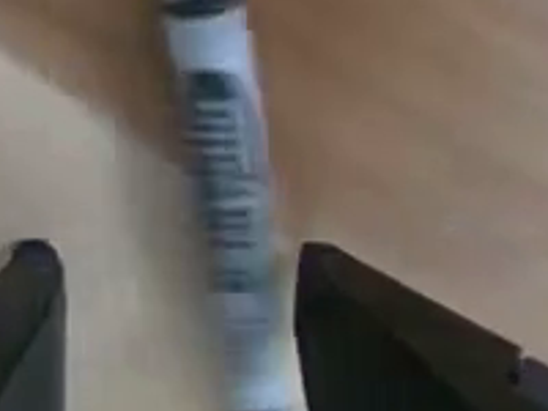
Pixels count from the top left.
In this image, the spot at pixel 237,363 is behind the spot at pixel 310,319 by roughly 0.9 in.
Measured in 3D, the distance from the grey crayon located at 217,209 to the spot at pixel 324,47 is 0.9 in.
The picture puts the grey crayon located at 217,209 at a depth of 4.3 in.
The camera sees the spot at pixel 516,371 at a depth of 3.1 in.
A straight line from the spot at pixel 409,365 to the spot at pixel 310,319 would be 0.9 in long.
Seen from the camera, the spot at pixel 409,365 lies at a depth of 3.1 in.
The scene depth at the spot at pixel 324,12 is 3.9 in.
